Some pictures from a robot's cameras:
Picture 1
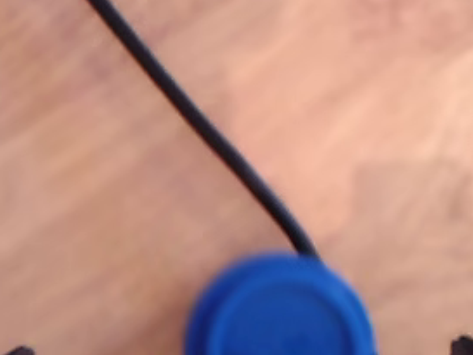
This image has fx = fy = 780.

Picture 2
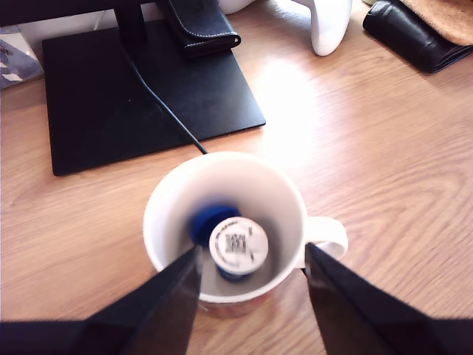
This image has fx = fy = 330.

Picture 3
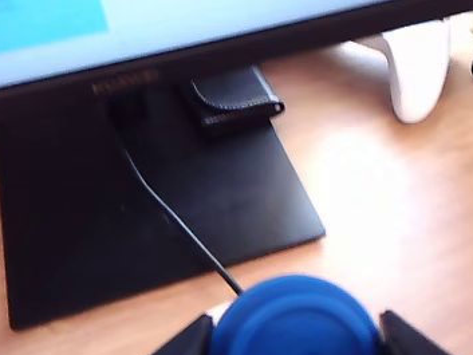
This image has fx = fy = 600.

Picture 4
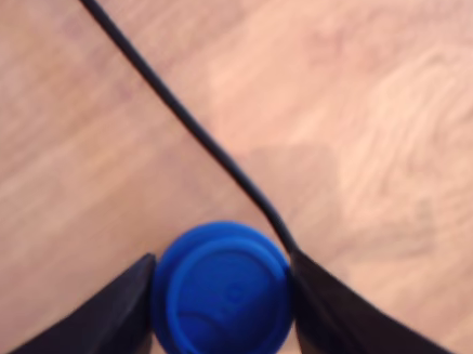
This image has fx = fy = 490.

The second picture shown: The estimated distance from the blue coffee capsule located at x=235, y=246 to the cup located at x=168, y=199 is 4.6 centimetres.
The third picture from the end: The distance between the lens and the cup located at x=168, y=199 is 18.7 centimetres.
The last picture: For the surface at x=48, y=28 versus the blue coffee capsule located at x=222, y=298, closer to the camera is the blue coffee capsule located at x=222, y=298.
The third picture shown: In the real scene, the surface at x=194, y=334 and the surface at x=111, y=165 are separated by 31.0 centimetres, point to point.
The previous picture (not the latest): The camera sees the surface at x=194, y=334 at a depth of 11.8 centimetres.
